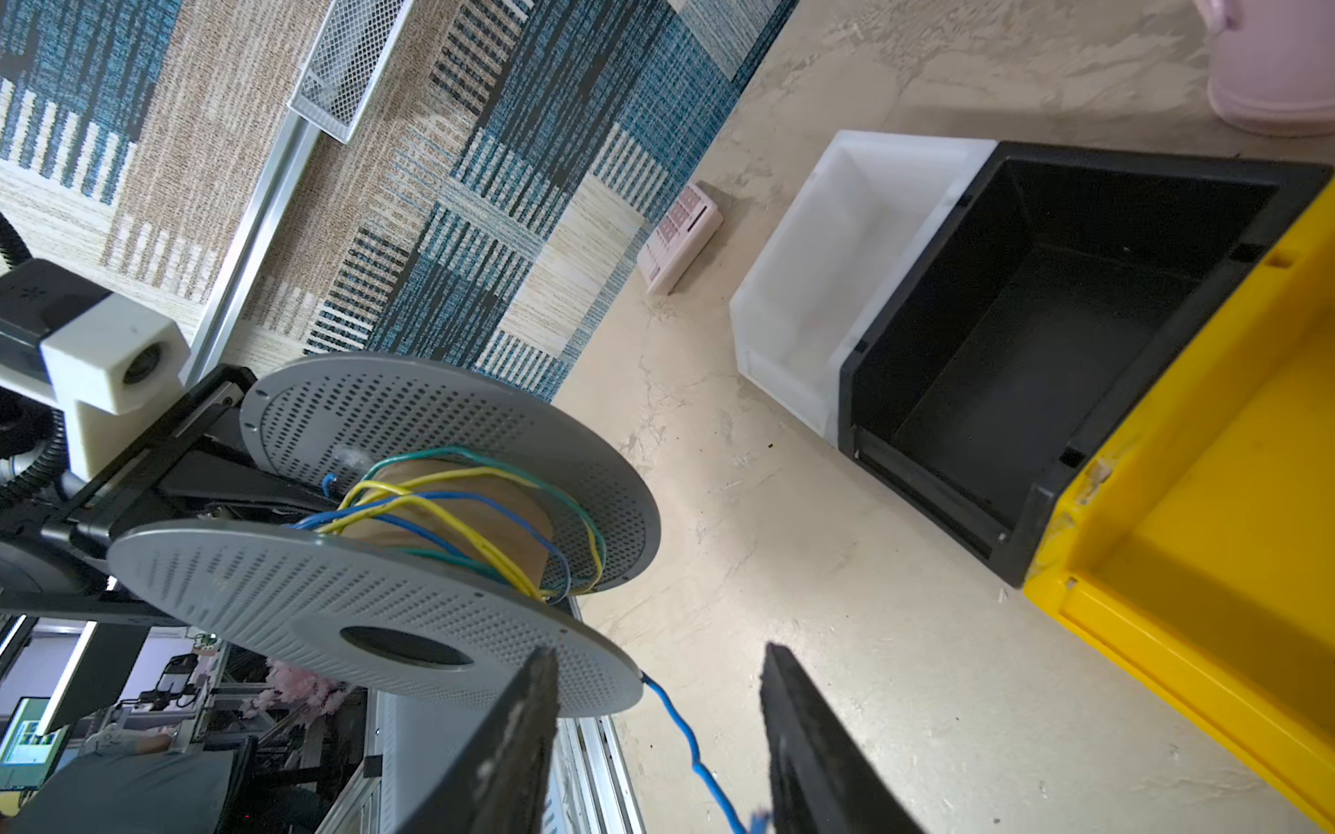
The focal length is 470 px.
> If someone blew on the yellow bin seen at (x=1184, y=560) from the side facing the middle of the photo, which way would it drift in the image, right or left?
right
> Suppose the photo fades out column by column, beginning on the left. Is the black bin seen at (x=1091, y=253) gone before the middle of the picture?
no
